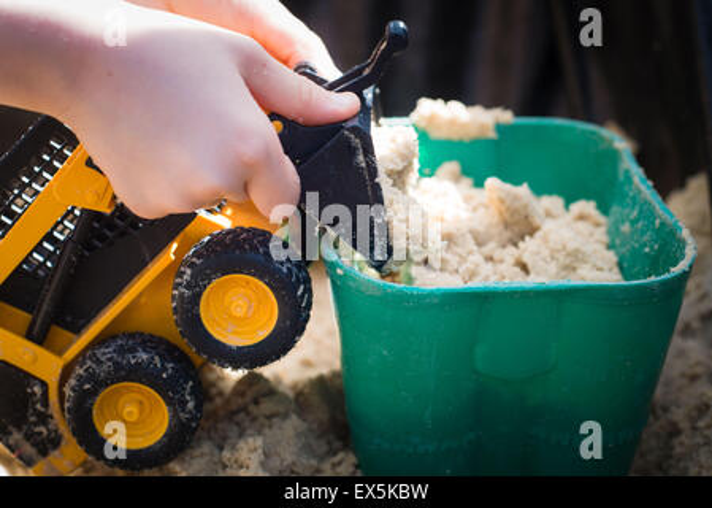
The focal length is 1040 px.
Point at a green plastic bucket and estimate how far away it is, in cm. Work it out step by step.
Pixel: (519, 330)
Edges: (379, 473), (652, 188)
Span in pixels = √((652 − 379)² + (473 − 188)²) = 395 px
True span ≈ 17.8 cm
Depth = focal length × true span / span in pixels = 1040 × 17.8 / 395 = 46.9 cm
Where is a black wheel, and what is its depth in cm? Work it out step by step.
Pixel: (241, 299)
Edges: (202, 240), (279, 357)
Span in pixels = √((279 − 202)² + (357 − 240)²) = 140 px
True span ≈ 5.9 cm
Depth = focal length × true span / span in pixels = 1040 × 5.9 / 140 = 43.8 cm
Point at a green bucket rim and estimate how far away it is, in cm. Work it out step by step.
Pixel: (547, 284)
Edges: (325, 262), (671, 211)
Span in pixels = √((671 − 325)² + (262 − 211)²) = 350 px
True span ≈ 15.5 cm
Depth = focal length × true span / span in pixels = 1040 × 15.5 / 350 = 46.1 cm
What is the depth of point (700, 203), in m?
0.615
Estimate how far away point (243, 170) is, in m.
0.399
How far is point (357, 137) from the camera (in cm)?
42.8
